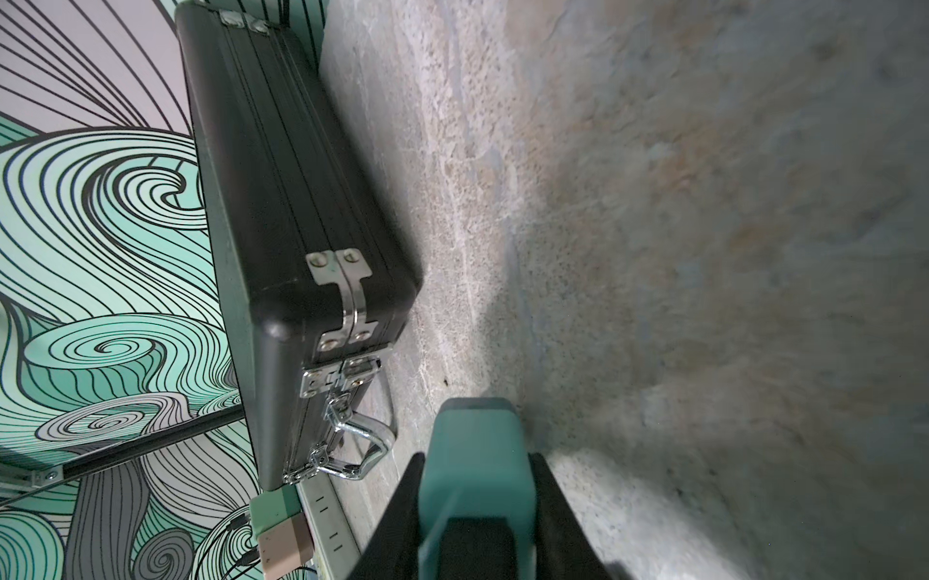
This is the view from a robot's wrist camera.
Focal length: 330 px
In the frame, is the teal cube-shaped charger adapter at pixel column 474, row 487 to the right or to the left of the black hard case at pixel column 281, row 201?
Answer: right
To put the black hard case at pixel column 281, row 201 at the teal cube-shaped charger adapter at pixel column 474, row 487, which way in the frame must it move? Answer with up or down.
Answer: down
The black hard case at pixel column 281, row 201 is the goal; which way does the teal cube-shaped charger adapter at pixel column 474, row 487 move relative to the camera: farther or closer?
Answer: farther
